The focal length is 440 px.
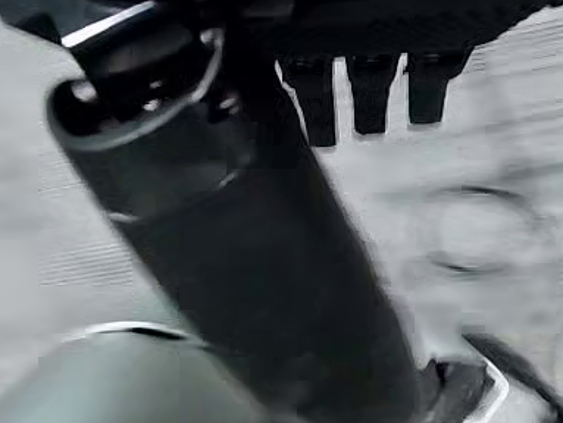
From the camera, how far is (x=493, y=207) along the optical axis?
60.7cm

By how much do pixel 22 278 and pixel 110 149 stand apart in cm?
85.1

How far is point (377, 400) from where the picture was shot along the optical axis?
3.71 inches

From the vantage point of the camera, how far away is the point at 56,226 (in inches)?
31.83

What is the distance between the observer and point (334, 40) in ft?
0.214

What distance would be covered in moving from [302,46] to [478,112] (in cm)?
61.0

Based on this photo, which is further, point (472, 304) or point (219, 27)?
point (472, 304)

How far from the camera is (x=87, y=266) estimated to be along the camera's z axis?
30.56 inches

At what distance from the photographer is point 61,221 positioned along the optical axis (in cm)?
80.8

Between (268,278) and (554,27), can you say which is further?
(554,27)

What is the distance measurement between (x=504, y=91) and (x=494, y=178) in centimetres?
12.2

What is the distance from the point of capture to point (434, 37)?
2.44 inches

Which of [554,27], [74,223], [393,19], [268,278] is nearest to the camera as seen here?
[393,19]

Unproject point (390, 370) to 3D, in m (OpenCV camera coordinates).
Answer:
(0.023, 0.033, 0.093)

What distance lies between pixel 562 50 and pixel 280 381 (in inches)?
26.09

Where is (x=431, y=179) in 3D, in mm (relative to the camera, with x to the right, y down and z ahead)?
(216, -47, 623)

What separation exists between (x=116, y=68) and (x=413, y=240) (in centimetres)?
61.6

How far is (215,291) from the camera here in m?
0.081

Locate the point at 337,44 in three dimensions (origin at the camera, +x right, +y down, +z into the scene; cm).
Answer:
(0.9, -2.6, 6.6)

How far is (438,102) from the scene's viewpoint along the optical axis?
14.1 centimetres

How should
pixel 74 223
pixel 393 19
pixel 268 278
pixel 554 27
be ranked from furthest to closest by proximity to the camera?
pixel 74 223, pixel 554 27, pixel 268 278, pixel 393 19

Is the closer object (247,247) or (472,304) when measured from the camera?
(247,247)
